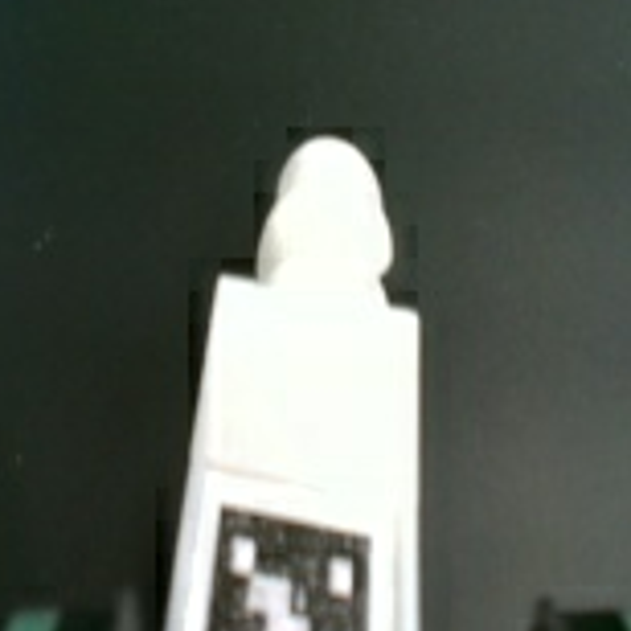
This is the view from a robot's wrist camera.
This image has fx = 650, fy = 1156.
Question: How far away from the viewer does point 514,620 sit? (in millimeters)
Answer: 110 millimeters

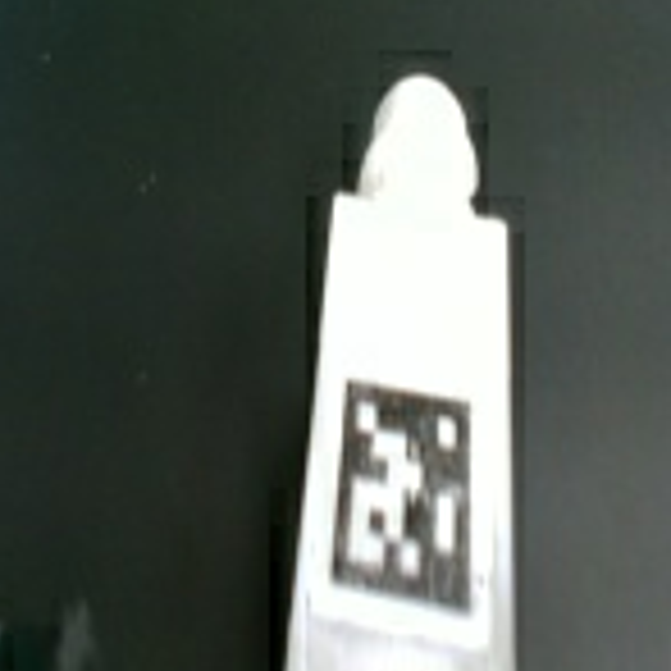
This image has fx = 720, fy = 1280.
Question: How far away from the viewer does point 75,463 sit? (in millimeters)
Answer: 140 millimeters

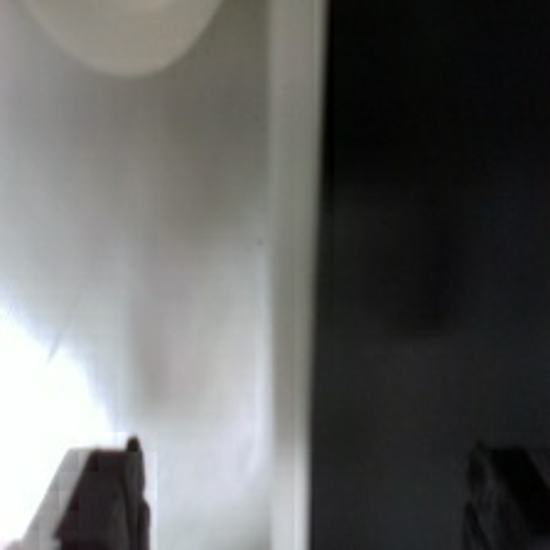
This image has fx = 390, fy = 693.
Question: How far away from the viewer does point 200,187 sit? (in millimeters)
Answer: 88 millimeters

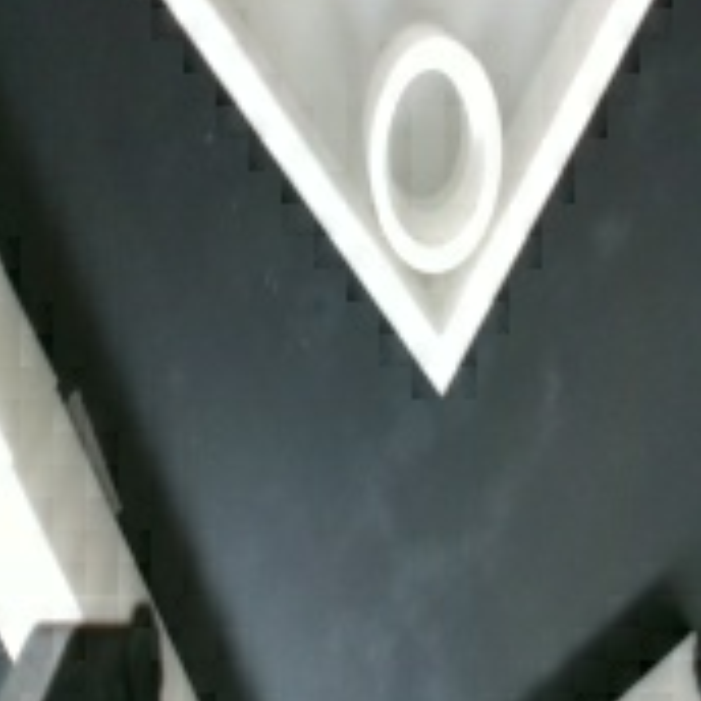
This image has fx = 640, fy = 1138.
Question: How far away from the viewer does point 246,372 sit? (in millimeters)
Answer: 193 millimeters

